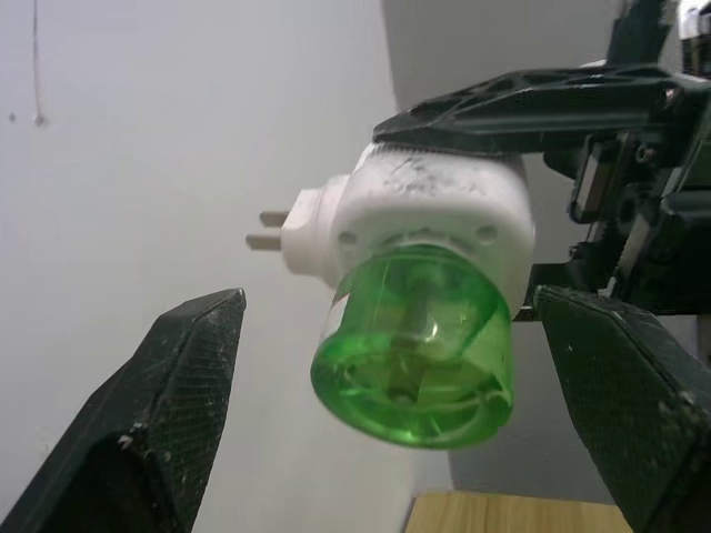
Depth estimate for point (577, 250), please.
Close to 5.8 inches.
Distance between point (577, 250) and point (593, 78) please
Looks like 2.5 inches.
Which is further into the scene, point (391, 174) or point (174, 452)?
The more distant is point (391, 174).
